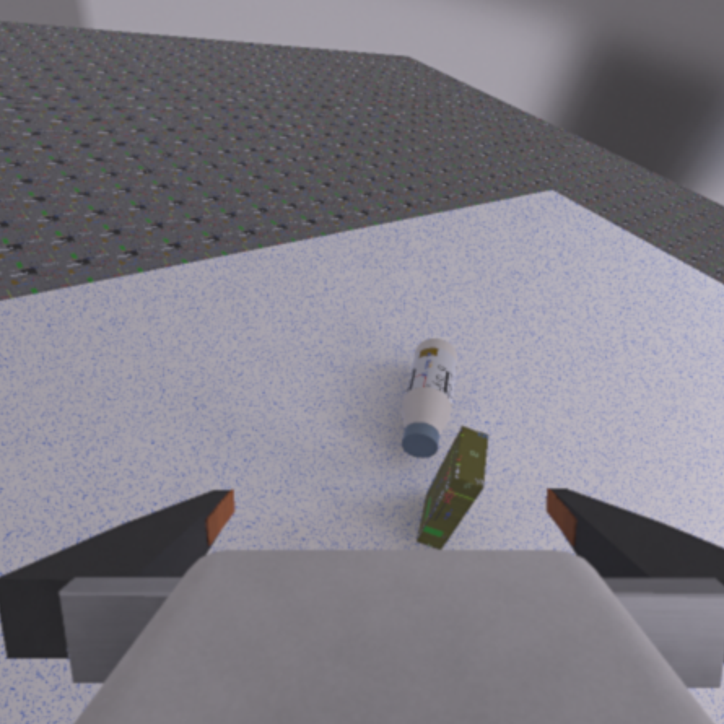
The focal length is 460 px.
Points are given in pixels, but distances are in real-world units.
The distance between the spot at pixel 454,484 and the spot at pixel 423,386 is 129 mm.
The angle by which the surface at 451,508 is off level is 90°.
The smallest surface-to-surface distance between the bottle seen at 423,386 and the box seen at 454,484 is 27 mm.
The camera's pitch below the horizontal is 41°.
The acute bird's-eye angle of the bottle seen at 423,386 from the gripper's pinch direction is 79°.
